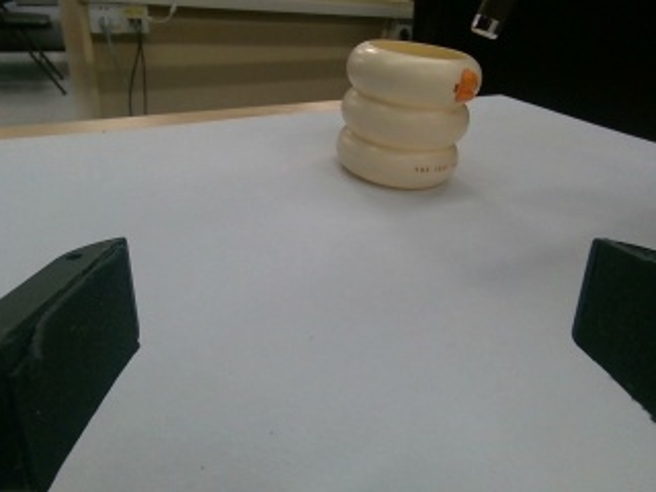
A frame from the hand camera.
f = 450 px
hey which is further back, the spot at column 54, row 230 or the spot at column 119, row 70 spot at column 119, row 70
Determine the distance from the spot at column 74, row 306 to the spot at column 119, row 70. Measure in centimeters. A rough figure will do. 158
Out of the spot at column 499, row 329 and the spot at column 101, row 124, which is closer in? spot at column 499, row 329
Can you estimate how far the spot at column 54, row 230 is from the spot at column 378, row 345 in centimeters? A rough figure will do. 20
